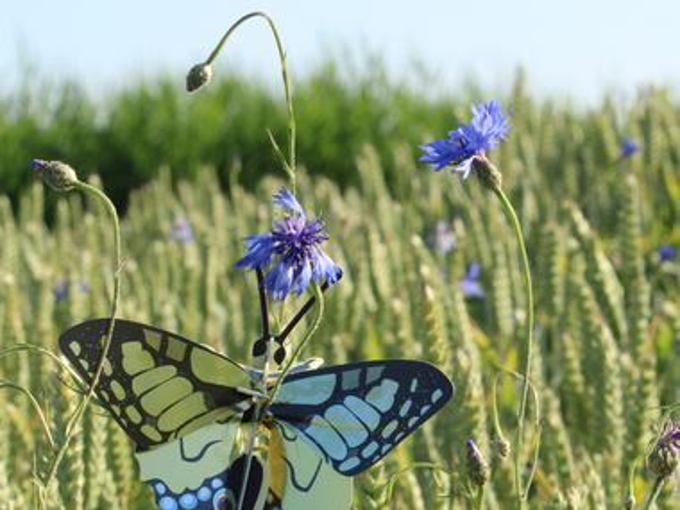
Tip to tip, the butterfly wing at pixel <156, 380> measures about 0.07 meters.
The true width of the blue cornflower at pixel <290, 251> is 0.04 meters.
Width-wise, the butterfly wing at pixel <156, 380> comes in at 0.04 meters.
